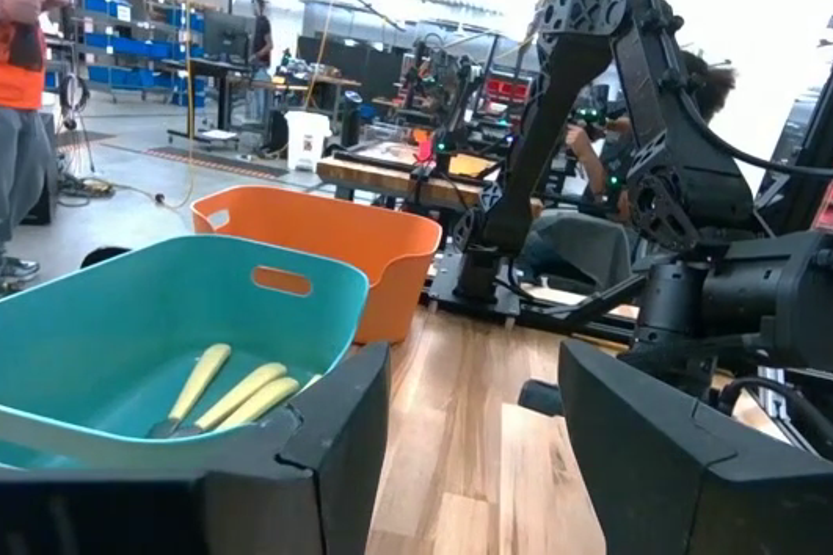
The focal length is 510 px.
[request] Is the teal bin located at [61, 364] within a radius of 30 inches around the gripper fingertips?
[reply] yes
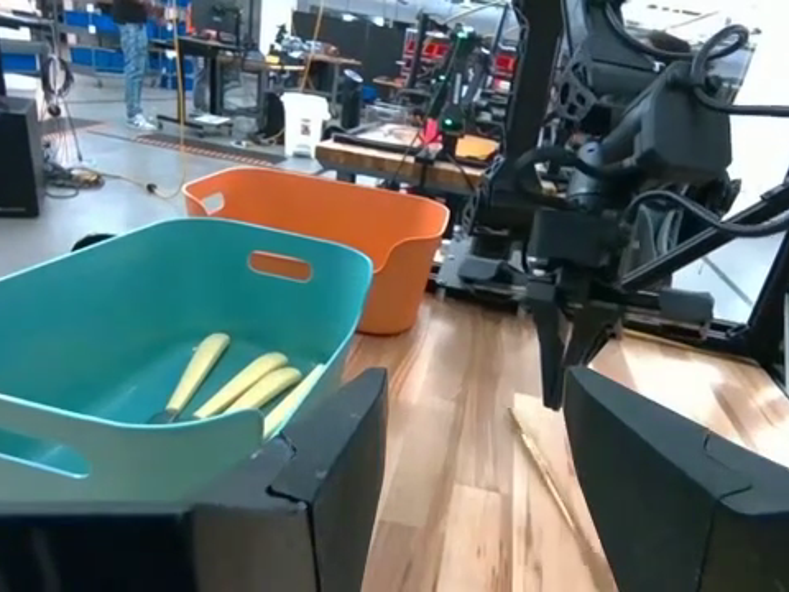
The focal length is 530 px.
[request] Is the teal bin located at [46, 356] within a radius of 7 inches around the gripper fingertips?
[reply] no
